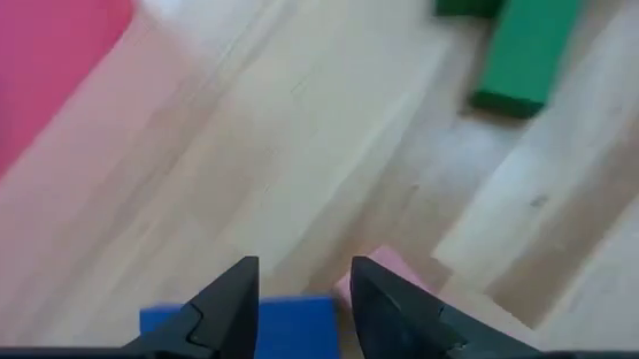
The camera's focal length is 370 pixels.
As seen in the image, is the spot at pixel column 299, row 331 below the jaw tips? Yes
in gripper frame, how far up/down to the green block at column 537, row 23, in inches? Up by 2.9 in
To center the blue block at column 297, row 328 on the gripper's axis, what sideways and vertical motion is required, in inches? Left by 0.1 in, down by 1.1 in
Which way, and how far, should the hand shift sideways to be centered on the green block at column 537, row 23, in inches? Right by 3.3 in
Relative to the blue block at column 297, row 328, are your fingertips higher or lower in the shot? Higher
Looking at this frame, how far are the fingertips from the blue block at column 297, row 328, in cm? 2.9 cm
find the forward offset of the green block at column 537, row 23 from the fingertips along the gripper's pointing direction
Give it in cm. 5.2 cm
